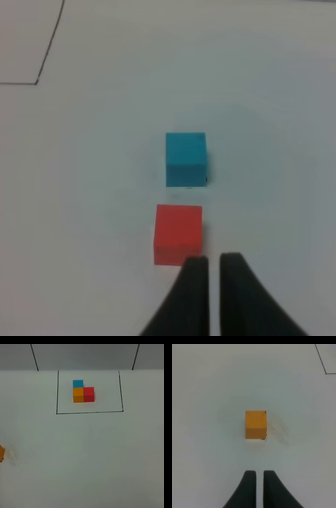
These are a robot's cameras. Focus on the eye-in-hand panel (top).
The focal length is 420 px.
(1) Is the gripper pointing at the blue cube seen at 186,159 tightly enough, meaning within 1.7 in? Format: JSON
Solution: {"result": false}
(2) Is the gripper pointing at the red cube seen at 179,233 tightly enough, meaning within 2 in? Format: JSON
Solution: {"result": false}
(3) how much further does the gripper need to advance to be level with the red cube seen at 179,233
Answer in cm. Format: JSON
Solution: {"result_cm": 21.5}
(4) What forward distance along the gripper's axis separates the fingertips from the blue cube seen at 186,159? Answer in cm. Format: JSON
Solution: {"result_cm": 28.7}
